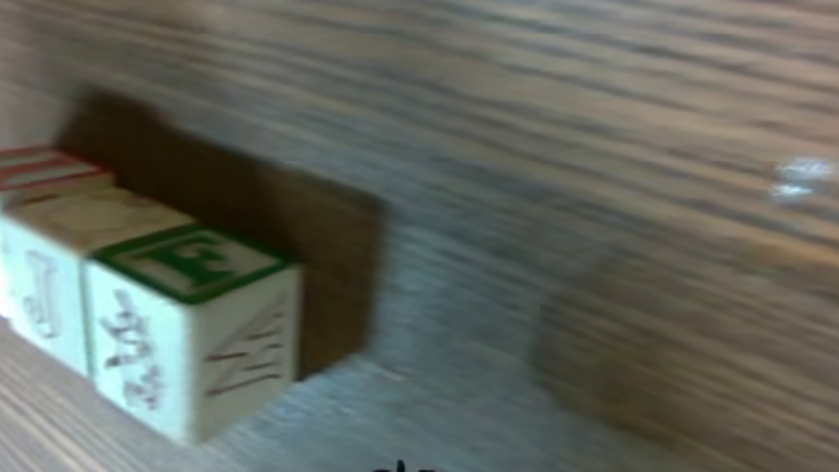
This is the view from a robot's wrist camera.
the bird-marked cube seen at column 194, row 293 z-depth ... 11.4 centimetres.
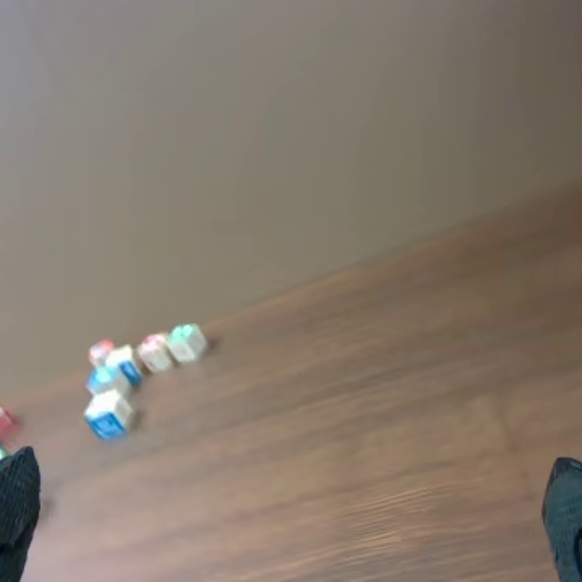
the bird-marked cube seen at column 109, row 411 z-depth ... 50.9 centimetres.
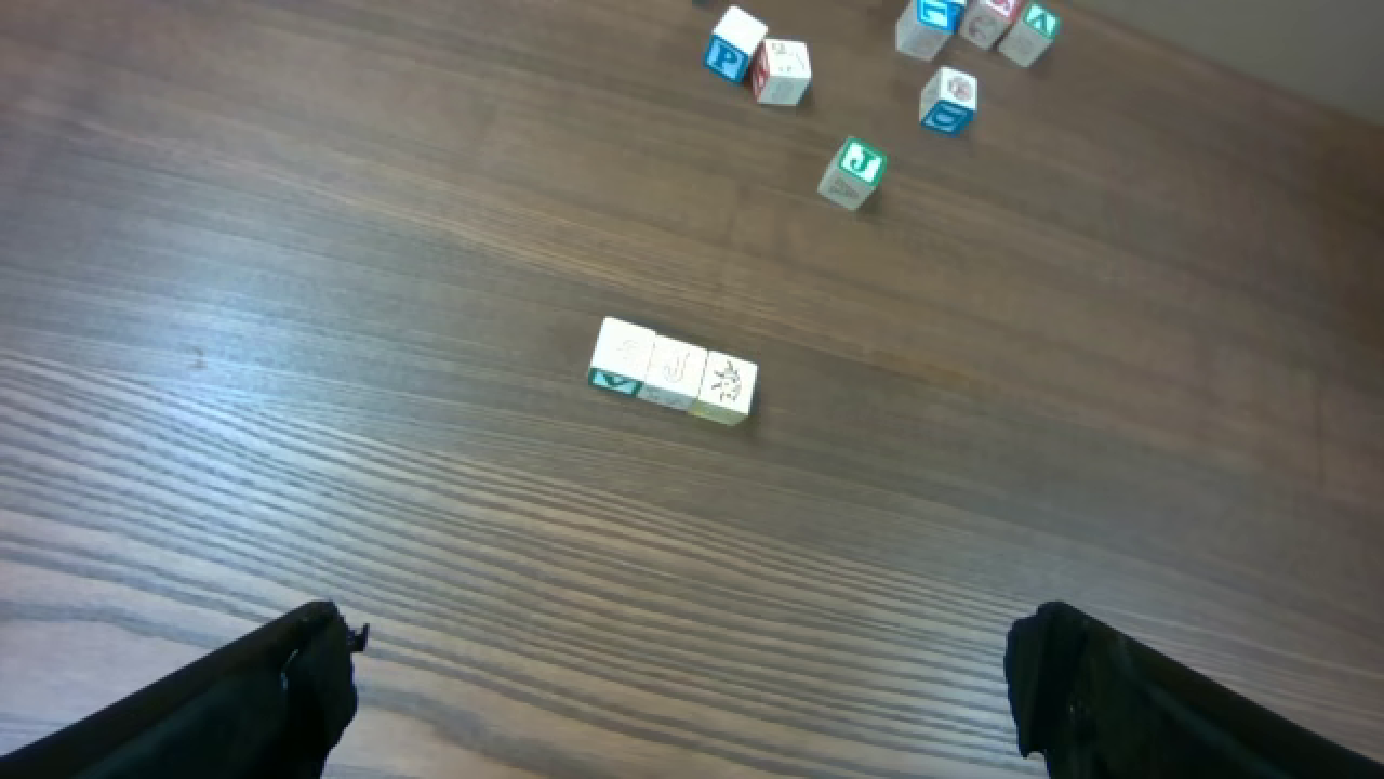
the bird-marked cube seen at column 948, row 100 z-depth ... 49.8 centimetres.
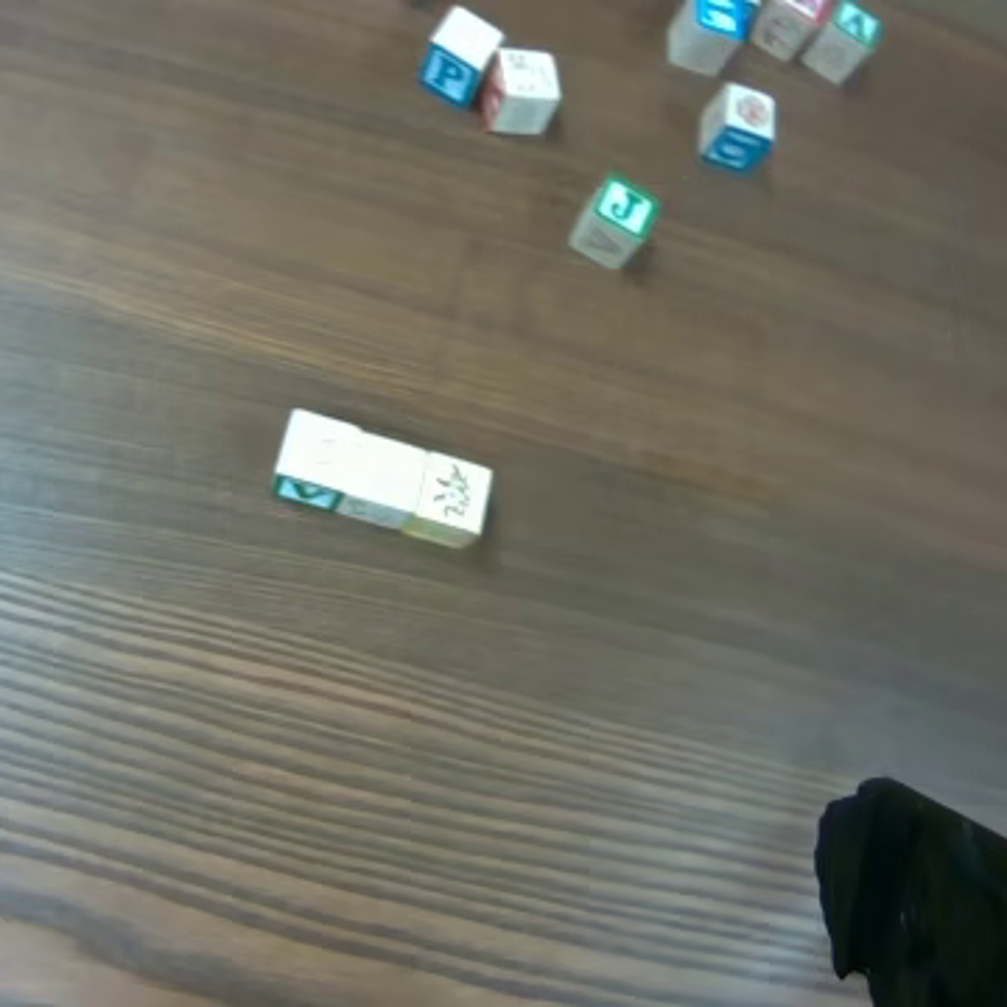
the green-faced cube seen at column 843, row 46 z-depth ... 55.0 centimetres.
